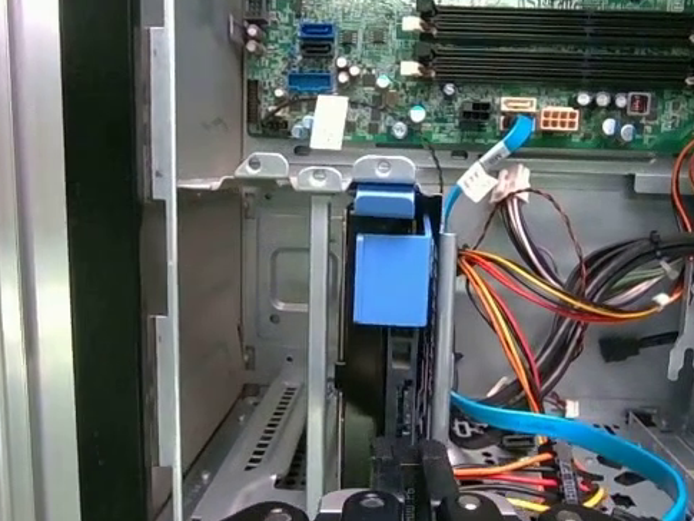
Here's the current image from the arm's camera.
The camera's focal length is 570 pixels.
Q: I want the depth gap: how far behind the spot at x=316, y=212 is the spot at x=580, y=3?
A: About 0.109 m.
Q: The spot at x=677, y=5 is how far from the camera?
A: Close to 0.268 m.
Q: Compute the depth of the spot at x=122, y=178 in camera coordinates.
A: Depth: 0.148 m.
Q: Estimate the distance that separates the spot at x=122, y=178 and the spot at x=550, y=375.
A: Straight line: 0.189 m.
Q: Pick the nearer of the spot at x=550, y=375 and the spot at x=301, y=264.
A: The spot at x=550, y=375, I think.
Q: I'd like to know the distance between the spot at x=316, y=212 and the spot at x=301, y=264.
A: It's about 0.160 m.
